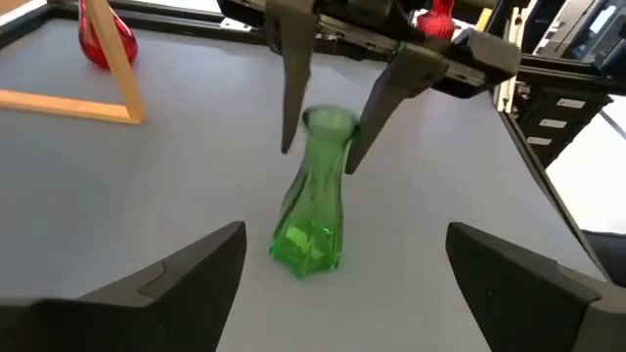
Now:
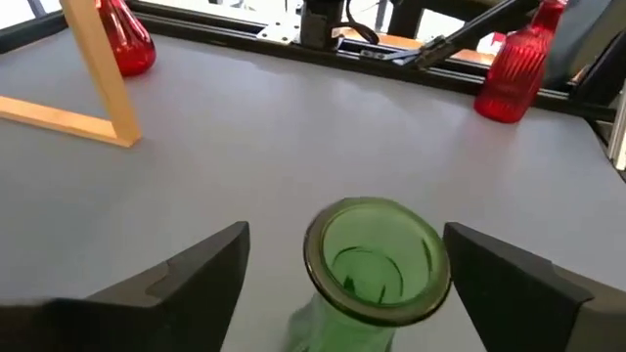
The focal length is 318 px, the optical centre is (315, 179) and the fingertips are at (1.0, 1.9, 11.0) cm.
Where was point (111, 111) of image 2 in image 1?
[124, 98]
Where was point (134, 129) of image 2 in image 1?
[142, 110]
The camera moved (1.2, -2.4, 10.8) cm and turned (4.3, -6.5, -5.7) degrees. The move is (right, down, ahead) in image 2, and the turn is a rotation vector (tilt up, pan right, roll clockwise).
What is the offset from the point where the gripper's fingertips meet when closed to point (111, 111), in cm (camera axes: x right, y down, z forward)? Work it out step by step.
Same point in image 1: (124, 98)
Lens distortion: small
Without the rotation = (124, 98) rotated by (-4.3, 6.5, 5.7) degrees = (180, 111)
Parallax in x = 180 - 111 = 69 px
Pixels from centre = 180 - 315 = -135 px
Depth = (focal length * move right - pixels from centre * move ahead) / parallax = (318 * 1.2 - (-135) * 10.8) / 69 = (381.6 - (-1458)) / 69 = 1839.6 / 69 = 26.7 cm
Right of the camera: about -17.4 cm
Down from the camera: about -5.7 cm
From the fingertips = (right, down, depth) - fingertips = (-17.4, -5.7, 26.7) - (1.0, 1.9, 11.0) = (-18.4, -7.6, 15.7) cm
Between the fingers? no
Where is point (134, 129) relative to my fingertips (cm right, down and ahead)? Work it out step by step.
Same point in image 1: (142, 110)
Lens distortion: small
Without the rotation = (142, 110) rotated by (-4.3, 6.5, 5.7) degrees = (194, 124)
Parallax in x = 194 - 134 = 60 px
Pixels from centre = 194 - 315 = -121 px
Depth = (focal length * move right - pixels from centre * move ahead) / parallax = (318 * 1.2 - (-121) * 10.8) / 60 = (381.6 - (-1306.8)) / 60 = 1688.4 / 60 = 28.1 cm
Right of the camera: about -16.2 cm
Down from the camera: about -4.5 cm
From the fingertips = (right, down, depth) - fingertips = (-16.2, -4.5, 28.1) - (1.0, 1.9, 11.0) = (-17.2, -6.4, 17.1) cm
Between the fingers? no
